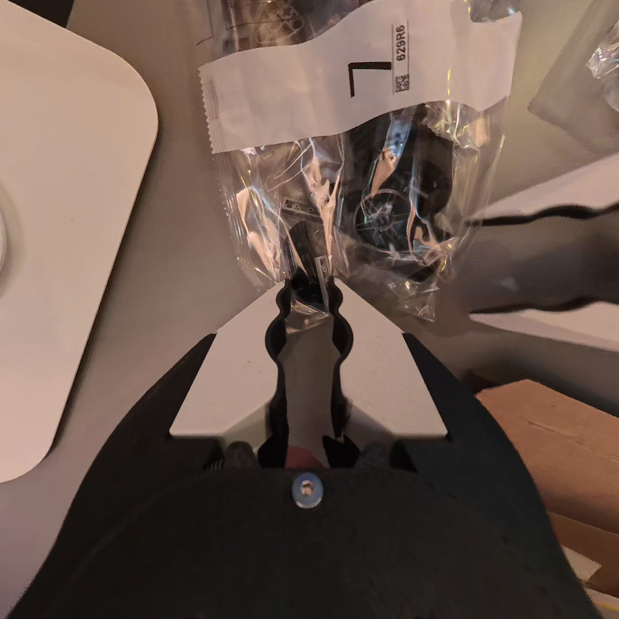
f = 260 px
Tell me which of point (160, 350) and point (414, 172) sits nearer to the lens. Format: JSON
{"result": "point (414, 172)"}
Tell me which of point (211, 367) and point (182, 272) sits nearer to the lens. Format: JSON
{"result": "point (211, 367)"}
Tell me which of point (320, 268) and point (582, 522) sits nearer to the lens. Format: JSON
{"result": "point (320, 268)"}
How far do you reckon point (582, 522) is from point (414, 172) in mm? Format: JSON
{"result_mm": 314}
